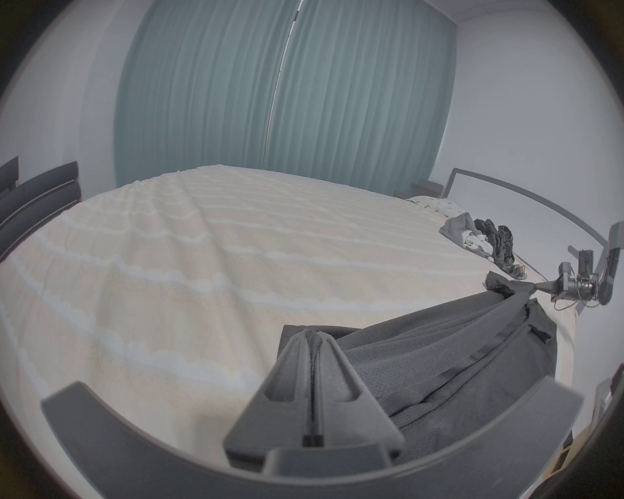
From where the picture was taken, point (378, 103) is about 45.8 in away.
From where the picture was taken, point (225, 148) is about 48.4 in away.
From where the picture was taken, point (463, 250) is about 18.0 in away.
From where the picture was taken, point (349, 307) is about 6.5 in away.
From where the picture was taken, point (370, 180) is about 61.6 in away.
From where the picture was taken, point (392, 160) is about 58.5 in away.
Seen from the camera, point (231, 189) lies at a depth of 19.0 in.
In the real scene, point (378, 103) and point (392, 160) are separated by 22.7 in, point to point.
